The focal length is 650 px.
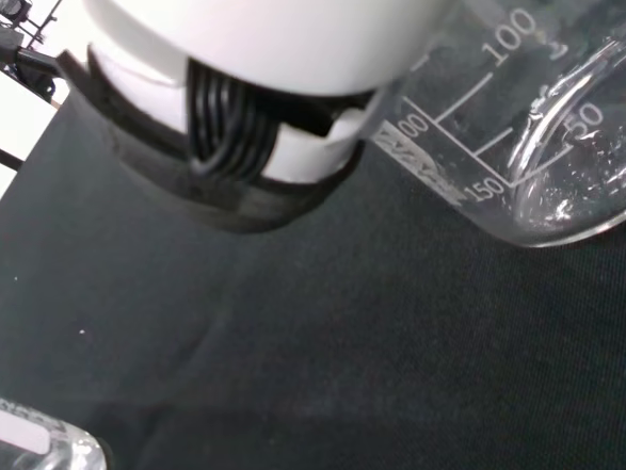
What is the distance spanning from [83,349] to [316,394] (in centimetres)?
15.5

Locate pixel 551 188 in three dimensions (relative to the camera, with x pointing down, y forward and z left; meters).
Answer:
(-0.010, 0.132, -0.049)

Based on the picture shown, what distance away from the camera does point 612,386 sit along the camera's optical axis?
109 mm

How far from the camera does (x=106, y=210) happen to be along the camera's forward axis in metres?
0.37

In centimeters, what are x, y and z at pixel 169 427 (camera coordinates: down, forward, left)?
(5.9, 20.0, 4.4)

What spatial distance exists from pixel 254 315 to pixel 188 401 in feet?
0.11

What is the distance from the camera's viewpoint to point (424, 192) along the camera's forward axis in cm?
17.2

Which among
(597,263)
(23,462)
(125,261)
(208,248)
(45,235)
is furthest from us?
(45,235)

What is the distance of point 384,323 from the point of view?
15.7cm

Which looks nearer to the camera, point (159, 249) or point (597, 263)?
point (597, 263)

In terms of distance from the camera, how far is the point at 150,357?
0.23m

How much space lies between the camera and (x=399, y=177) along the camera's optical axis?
0.606 ft

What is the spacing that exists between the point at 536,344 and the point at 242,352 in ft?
0.31

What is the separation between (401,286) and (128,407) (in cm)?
11.7

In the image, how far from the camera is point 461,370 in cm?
13.3

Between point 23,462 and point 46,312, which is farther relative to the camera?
point 46,312

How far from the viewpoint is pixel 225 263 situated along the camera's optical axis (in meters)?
0.23
